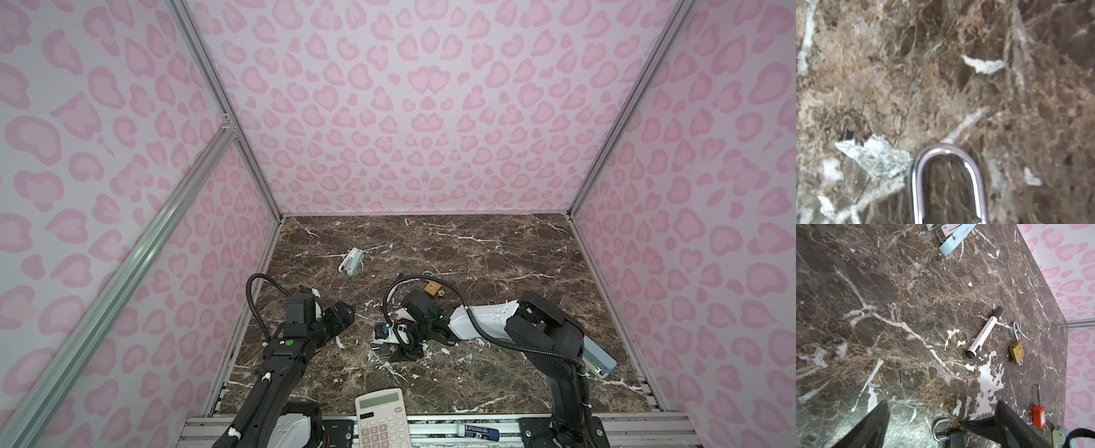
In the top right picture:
### What's the distance from my viewpoint to the spot at pixel (1053, 170) in millimeters? Format: JSON
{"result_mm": 123}

### Find the depth of the spot at pixel (1088, 209). Answer in millimeters. Format: JSON
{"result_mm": 120}

### please estimate depth for the spot at pixel (1031, 178)
Answer in millimeters. Format: JSON
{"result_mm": 121}

### Measure the straight-line distance from the spot at pixel (1053, 170) to the spot at pixel (1088, 209). Answer in millimeters. Format: JSON
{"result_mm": 16}

### In this picture, how far from the camera is the spot at pixel (1088, 112) in millimeters? Format: JSON
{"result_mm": 136}

